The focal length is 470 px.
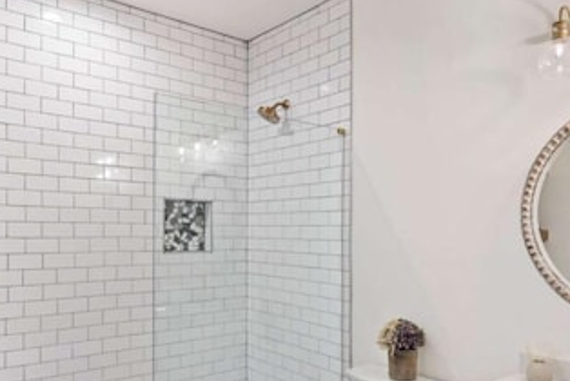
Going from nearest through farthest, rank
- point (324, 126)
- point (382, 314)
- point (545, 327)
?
point (545, 327) < point (382, 314) < point (324, 126)

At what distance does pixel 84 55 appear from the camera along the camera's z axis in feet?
8.86

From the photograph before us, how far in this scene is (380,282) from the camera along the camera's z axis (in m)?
2.40

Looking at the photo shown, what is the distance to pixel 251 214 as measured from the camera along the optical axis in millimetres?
2799

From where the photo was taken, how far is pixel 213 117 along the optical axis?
2.62 meters

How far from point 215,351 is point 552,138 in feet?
6.13

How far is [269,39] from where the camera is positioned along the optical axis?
10.6 ft

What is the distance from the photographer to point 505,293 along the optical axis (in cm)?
194

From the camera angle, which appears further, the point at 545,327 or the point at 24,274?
the point at 24,274

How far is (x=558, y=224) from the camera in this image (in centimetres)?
185

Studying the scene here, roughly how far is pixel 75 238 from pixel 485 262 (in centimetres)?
208

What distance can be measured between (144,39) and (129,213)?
1045 mm

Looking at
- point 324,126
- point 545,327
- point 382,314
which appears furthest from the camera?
point 324,126

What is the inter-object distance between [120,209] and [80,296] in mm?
544

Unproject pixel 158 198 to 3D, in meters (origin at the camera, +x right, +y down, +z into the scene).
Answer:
(-0.65, 0.05, 2.40)

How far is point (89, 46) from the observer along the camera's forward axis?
107 inches

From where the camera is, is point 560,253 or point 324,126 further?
point 324,126

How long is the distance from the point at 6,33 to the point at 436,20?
212 centimetres

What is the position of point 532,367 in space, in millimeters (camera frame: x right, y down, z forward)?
(923, 670, 1737)

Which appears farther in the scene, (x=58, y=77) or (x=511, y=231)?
(x=58, y=77)

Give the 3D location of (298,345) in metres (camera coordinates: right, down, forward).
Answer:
(0.07, 0.92, 2.68)

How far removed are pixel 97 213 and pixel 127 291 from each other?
0.49 metres

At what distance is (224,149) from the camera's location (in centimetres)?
267
